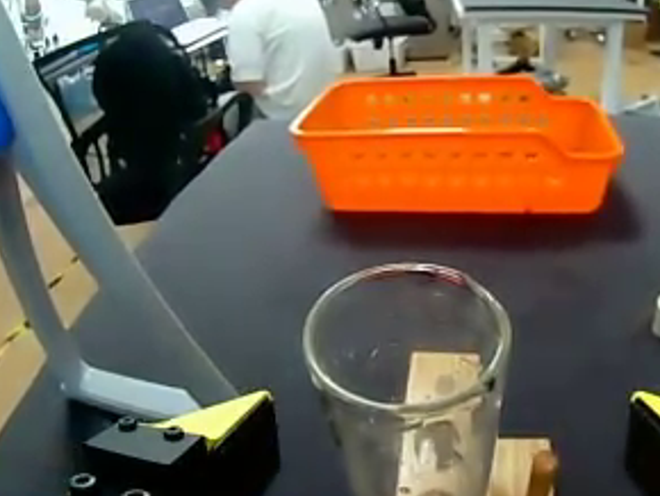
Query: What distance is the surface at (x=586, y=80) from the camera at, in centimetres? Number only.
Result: 283.9
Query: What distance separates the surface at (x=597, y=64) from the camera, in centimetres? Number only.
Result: 311.4
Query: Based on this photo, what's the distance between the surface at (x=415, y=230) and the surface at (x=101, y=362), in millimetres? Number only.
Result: 294
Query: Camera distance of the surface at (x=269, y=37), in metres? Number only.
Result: 1.589
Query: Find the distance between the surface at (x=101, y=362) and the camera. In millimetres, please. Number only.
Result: 356
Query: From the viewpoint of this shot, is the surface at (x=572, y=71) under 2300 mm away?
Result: No
